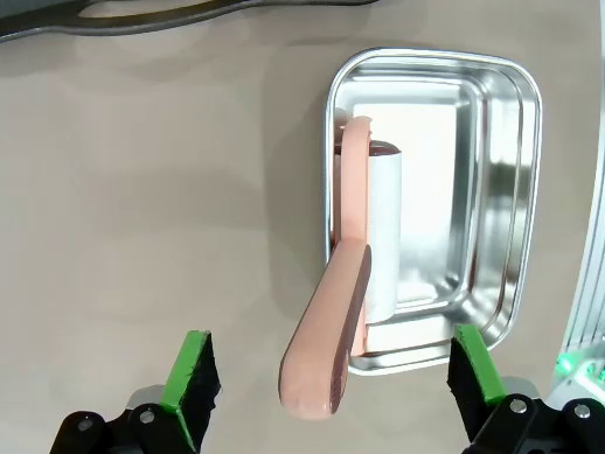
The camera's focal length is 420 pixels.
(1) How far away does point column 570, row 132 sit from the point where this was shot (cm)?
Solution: 27.9cm.
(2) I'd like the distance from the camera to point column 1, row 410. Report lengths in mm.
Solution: 278mm.
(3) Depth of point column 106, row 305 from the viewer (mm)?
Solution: 265mm.
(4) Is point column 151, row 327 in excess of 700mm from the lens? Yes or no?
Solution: No.
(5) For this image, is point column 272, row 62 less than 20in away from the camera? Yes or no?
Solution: Yes.
